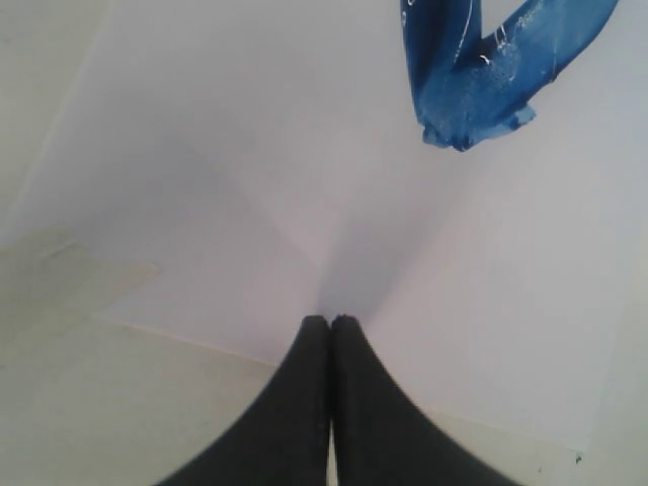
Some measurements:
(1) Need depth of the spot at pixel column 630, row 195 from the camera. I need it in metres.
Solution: Around 0.20 metres.
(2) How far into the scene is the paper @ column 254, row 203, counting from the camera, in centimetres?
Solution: Around 12 centimetres.
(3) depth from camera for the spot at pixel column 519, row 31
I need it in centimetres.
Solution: 17 centimetres from the camera.
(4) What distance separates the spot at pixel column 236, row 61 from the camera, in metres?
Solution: 0.12 metres, roughly.
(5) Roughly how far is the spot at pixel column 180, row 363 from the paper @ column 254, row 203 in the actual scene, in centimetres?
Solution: I get 4 centimetres.
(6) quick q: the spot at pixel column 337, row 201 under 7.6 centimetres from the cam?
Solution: No.
